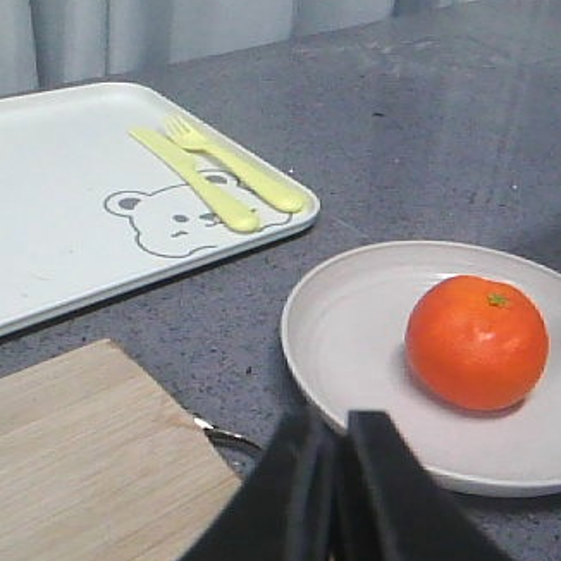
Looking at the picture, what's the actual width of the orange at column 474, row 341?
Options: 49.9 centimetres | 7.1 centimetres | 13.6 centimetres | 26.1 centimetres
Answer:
7.1 centimetres
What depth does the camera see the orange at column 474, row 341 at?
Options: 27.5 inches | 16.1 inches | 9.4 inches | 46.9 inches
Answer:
16.1 inches
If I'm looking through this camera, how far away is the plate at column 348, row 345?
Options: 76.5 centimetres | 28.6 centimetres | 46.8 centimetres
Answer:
46.8 centimetres
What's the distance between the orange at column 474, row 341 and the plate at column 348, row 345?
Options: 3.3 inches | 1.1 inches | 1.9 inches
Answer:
3.3 inches
